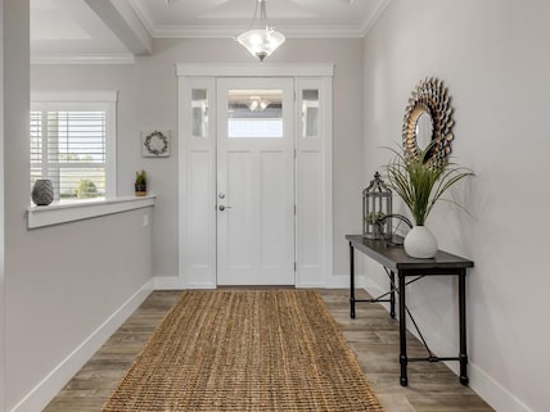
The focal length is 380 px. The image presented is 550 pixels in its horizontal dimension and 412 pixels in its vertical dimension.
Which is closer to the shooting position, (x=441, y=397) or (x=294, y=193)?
(x=441, y=397)

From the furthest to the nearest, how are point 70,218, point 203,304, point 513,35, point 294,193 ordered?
point 294,193, point 203,304, point 70,218, point 513,35

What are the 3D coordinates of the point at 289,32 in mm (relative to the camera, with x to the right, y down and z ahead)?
(156, -1914, 4114)

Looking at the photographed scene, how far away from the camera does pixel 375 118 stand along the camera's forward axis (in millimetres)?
3807

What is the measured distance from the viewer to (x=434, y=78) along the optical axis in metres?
2.54

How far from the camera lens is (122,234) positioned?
3.20 m

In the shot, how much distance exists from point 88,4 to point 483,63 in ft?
9.19

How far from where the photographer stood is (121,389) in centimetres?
209

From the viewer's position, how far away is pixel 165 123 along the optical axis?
163 inches

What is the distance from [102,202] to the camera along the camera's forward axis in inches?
105

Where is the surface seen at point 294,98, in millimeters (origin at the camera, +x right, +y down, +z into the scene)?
(214, -1211, 4211)

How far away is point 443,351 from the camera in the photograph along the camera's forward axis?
2511 mm

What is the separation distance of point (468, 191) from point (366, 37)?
2.57 meters

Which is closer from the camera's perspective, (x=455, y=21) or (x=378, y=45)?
(x=455, y=21)

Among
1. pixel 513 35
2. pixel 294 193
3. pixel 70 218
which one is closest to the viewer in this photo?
pixel 513 35

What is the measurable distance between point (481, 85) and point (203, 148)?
2.83 meters

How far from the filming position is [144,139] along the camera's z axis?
4.13 metres

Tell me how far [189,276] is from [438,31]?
328 centimetres

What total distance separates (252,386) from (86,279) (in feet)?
4.20

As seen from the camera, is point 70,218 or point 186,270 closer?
point 70,218

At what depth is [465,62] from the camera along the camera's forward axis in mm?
2203

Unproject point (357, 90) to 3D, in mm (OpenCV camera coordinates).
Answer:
(917, -1299, 4248)

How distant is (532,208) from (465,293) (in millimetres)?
721
